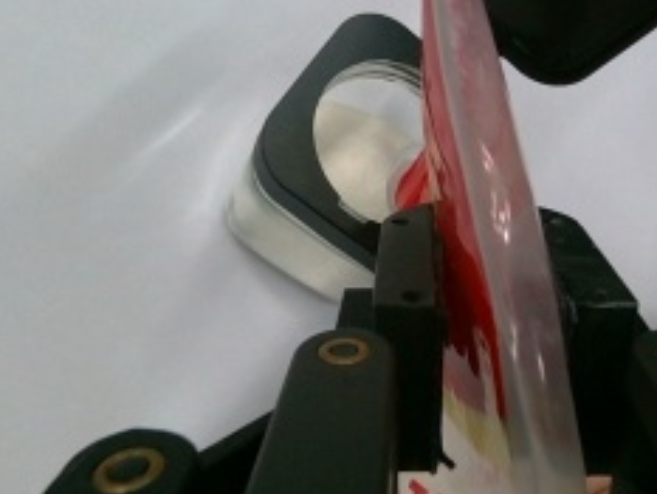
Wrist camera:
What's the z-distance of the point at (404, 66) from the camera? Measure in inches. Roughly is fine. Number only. 8
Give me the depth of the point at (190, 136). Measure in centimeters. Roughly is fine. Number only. 26
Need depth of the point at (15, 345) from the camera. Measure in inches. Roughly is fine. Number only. 9
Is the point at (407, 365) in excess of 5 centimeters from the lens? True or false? true
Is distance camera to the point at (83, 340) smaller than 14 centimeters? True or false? false
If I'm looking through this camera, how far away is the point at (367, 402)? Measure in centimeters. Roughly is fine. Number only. 7
